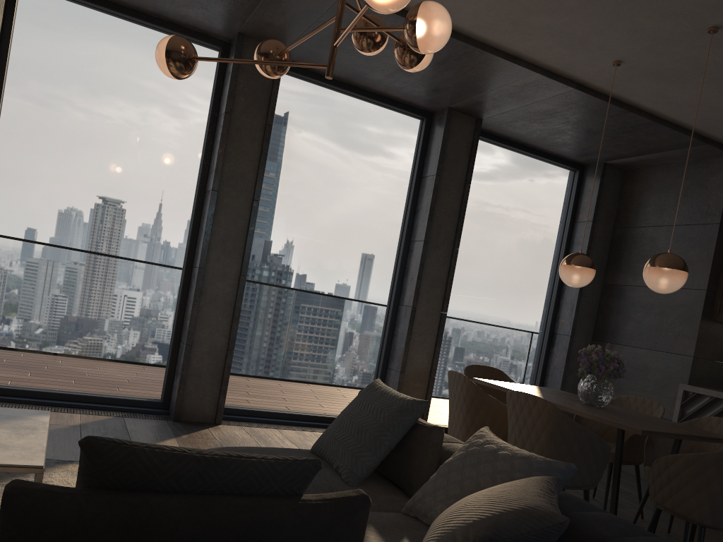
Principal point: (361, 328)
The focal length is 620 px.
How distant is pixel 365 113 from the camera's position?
5.53 meters

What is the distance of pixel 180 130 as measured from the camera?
489cm

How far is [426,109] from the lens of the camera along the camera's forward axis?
5.70m

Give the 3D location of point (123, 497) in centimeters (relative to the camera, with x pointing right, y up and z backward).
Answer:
(-48, -34, -125)

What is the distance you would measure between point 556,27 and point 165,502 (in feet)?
12.4

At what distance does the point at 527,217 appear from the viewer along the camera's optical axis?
640cm

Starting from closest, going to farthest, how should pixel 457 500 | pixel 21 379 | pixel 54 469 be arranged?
pixel 457 500 < pixel 54 469 < pixel 21 379

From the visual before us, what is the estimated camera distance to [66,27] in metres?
4.49

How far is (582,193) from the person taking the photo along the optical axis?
21.5 ft

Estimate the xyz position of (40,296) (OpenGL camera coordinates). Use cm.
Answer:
(-237, 24, -461)

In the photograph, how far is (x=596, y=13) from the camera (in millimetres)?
3643

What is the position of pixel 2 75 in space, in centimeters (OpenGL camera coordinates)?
(-249, 175, -433)

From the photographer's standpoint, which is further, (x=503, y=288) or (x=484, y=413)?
(x=503, y=288)

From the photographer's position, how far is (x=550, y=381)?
660 cm

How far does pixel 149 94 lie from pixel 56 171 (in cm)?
90

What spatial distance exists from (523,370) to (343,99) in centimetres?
328

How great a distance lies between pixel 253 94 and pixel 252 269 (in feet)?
4.53

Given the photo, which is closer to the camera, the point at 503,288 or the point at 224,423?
the point at 224,423

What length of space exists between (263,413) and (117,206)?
2056mm

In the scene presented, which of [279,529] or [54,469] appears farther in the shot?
[54,469]

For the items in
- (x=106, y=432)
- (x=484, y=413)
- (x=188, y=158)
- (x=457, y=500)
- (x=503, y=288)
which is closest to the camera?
(x=457, y=500)

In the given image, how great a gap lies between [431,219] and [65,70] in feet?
10.2

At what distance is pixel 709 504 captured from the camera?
294cm
